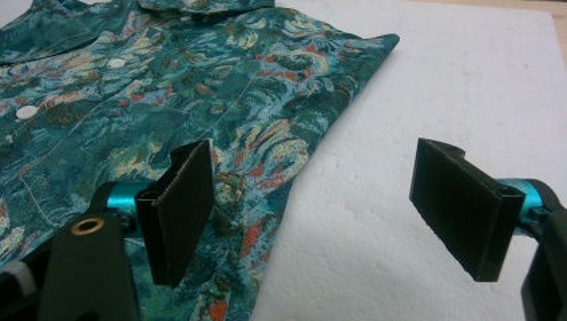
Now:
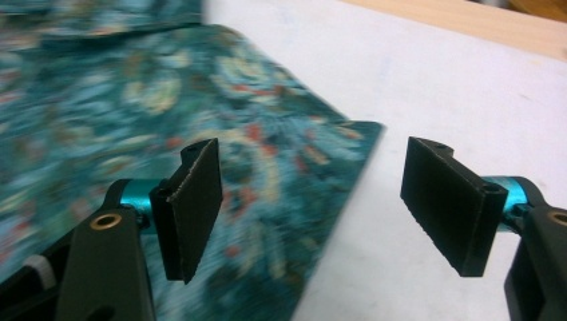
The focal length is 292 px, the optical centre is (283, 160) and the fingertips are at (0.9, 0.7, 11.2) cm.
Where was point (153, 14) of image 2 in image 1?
[240, 3]
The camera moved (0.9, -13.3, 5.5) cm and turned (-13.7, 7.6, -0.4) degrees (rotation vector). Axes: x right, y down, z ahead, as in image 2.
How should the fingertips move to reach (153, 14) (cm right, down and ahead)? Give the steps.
In image 1: (240, 3)
Lens distortion: small
With the camera's turn undone = (240, 3) rotated by (13.7, -7.6, 0.4) degrees = (189, -111)
Shift in y = -111 - 14 = -125 px
Pixels from centre = -111 - 160 = -271 px
Depth = (focal length * move down - pixels from centre * move ahead) / shift = (292 * (-13.3) - (-271) * 5.5) / (-125) = (-3883.6 - (-1490.5)) / (-125) = -2393.1 / (-125) = 19.1 cm
Right of the camera ~ -8.6 cm
Down from the camera ~ -9.7 cm
Offset = (right, down, depth) - fingertips = (-8.6, -9.7, 19.1) - (0.9, 0.7, 11.2) = (-9.5, -10.4, 7.9) cm
Would the fingertips close on that exact spot? no
